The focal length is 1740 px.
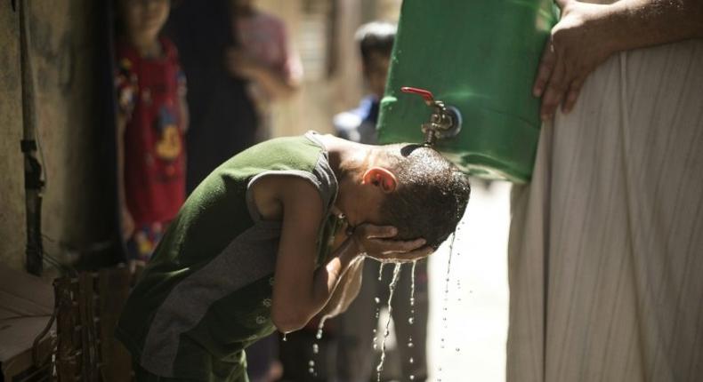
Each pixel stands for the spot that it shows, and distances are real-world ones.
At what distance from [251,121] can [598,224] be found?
14.4 feet

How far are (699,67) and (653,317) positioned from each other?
689 millimetres

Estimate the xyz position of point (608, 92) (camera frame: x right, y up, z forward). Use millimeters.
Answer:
(716, 274, 4848)

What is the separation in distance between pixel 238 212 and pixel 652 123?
3.99ft

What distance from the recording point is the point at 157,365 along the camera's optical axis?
170 inches

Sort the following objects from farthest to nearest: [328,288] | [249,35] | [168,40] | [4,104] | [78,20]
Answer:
[249,35]
[168,40]
[78,20]
[4,104]
[328,288]

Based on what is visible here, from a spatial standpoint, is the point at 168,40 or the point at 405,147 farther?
the point at 168,40

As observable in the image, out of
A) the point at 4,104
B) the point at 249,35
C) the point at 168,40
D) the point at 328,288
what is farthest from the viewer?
the point at 249,35

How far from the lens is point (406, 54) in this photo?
16.5ft

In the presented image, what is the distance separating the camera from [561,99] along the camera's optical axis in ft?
16.1

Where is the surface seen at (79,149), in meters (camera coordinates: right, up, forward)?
(-1.00, 0.15, 6.37)

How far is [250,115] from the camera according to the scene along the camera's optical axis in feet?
29.6

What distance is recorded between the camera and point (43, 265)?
563cm

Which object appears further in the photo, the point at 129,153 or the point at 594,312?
the point at 129,153

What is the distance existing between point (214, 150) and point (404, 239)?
4.42 m

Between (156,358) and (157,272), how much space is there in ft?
0.83

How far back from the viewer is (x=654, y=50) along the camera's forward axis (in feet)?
15.7

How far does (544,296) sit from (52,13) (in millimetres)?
2008

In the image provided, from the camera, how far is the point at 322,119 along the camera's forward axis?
20406 mm

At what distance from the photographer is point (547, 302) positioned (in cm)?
499

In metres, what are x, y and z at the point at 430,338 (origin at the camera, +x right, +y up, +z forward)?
(0.46, -0.85, 10.07)

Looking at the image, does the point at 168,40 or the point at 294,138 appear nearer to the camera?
the point at 294,138

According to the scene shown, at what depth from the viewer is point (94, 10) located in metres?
6.50
